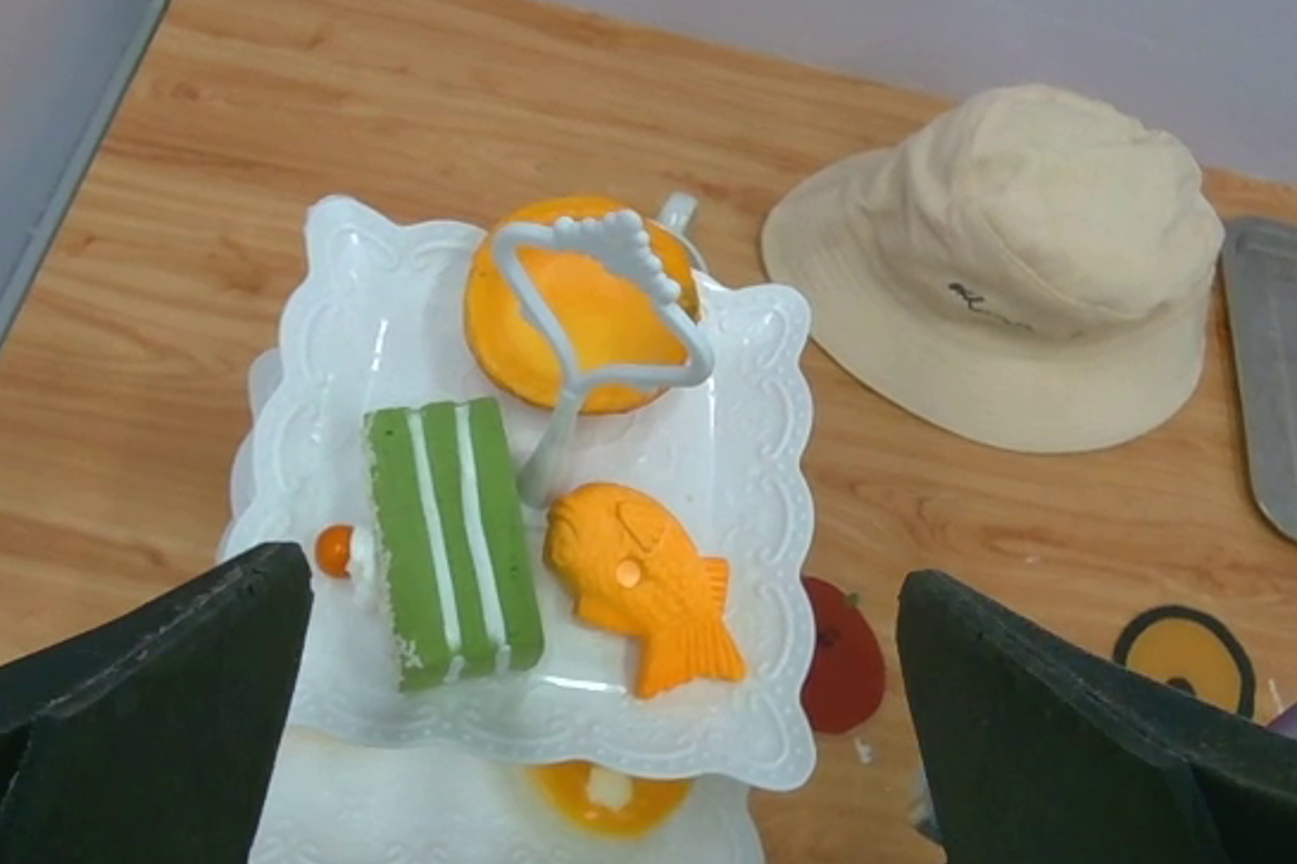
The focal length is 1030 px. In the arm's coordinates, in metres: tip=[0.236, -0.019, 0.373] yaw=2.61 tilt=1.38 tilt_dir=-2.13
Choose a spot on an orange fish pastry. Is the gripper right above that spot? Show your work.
Orange fish pastry: at (641, 577)
Spot straight below the gripper: (532, 744)
Offset right in the image ≈ 0.025 m
Offset up in the image ≈ 0.041 m
Image right, in the arm's axes = (cos(yaw), sin(yaw)) = (cos(2.61), sin(2.61)) = (-0.862, 0.507)
Image up, in the arm's axes = (-sin(yaw), cos(yaw)) = (-0.507, -0.862)
Move = offset right · image right + offset up · image up = 0.025 · (-0.862, 0.507) + 0.041 · (-0.507, -0.862) = (-0.042, -0.023) m
Target = tip + move = (0.236, -0.019) + (-0.042, -0.023) = (0.194, -0.042) m
Distance to move = √((-0.042)² + (-0.023)²) = 0.048 m
Lined up (within 0.02 m)? 0.048 ≥ 0.02, so no
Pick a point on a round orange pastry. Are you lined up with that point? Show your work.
Round orange pastry: at (612, 803)
Spot straight below the gripper: (532, 744)
Offset right in the image ≈ 0.036 m
Offset up in the image ≈ 0.006 m (measured parallel to the ground, though from here the point appears below the landing spot)
Image right, in the arm's axes = (cos(yaw), sin(yaw)) = (cos(2.61), sin(2.61)) = (-0.862, 0.507)
Image up, in the arm's axes = (-sin(yaw), cos(yaw)) = (-0.507, -0.862)
Move = offset right · image right + offset up · image up = 0.036 · (-0.862, 0.507) + 0.006 · (-0.507, -0.862) = (-0.034, 0.013) m
Target = tip + move = (0.236, -0.019) + (-0.034, 0.013) = (0.202, -0.006) m
Distance to move = √((-0.034)² + 0.013²) = 0.036 m
Lined up (within 0.02 m)? 0.036 ≥ 0.02, so no
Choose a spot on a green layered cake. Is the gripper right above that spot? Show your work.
Green layered cake: at (443, 474)
Spot straight below the gripper: (532, 744)
Offset right in the image ≈ -0.026 m
Offset up in the image ≈ 0.056 m
Image right, in the arm's axes = (cos(yaw), sin(yaw)) = (cos(2.61), sin(2.61)) = (-0.862, 0.507)
Image up, in the arm's axes = (-sin(yaw), cos(yaw)) = (-0.507, -0.862)
Move = offset right · image right + offset up · image up = -0.026 · (-0.862, 0.507) + 0.056 · (-0.507, -0.862) = (-0.006, -0.061) m
Target = tip + move = (0.236, -0.019) + (-0.006, -0.061) = (0.230, -0.080) m
Distance to move = √((-0.006)² + (-0.061)²) = 0.061 m
Lined up (within 0.02 m)? 0.061 ≥ 0.02, so no
